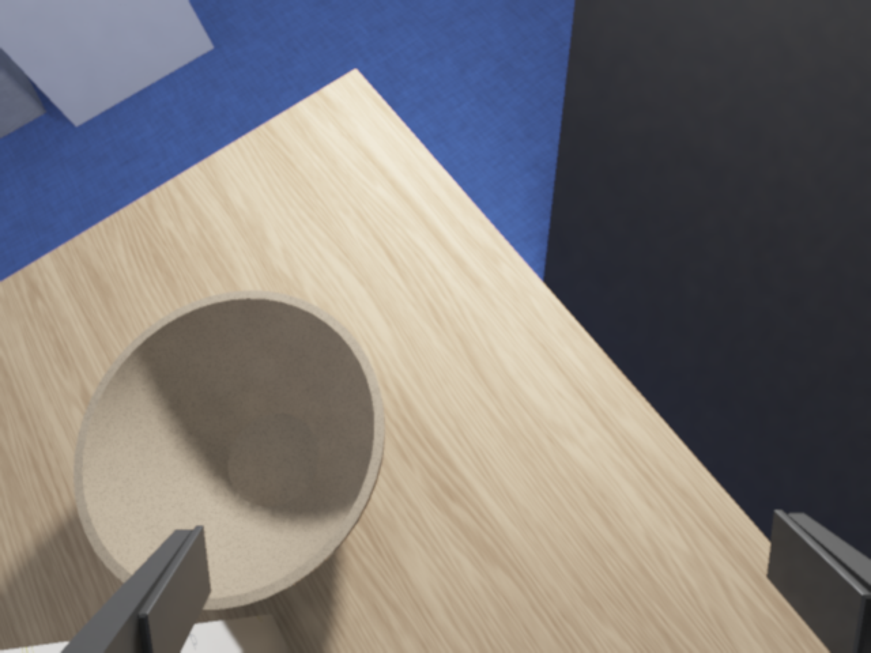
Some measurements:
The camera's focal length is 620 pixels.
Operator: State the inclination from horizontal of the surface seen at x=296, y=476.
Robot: 0°
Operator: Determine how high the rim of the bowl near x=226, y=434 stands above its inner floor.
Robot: 7 centimeters
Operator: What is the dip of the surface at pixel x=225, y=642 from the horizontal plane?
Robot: 90°
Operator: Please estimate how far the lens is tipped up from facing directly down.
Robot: 23°
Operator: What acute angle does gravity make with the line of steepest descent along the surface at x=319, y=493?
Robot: 50°
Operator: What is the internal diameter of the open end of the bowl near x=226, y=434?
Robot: 15 centimeters
